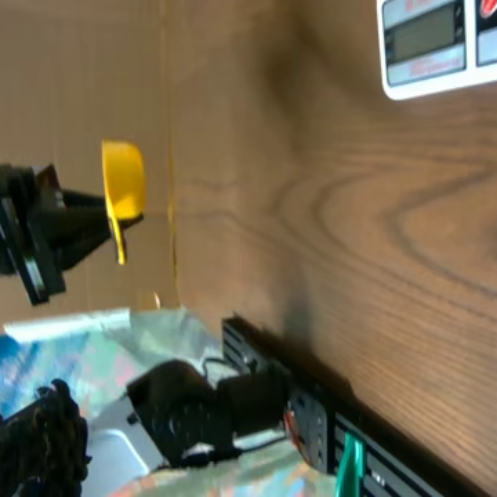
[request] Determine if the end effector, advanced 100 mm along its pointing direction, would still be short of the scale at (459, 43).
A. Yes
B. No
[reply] A.
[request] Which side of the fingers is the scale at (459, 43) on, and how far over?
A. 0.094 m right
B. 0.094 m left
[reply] A.
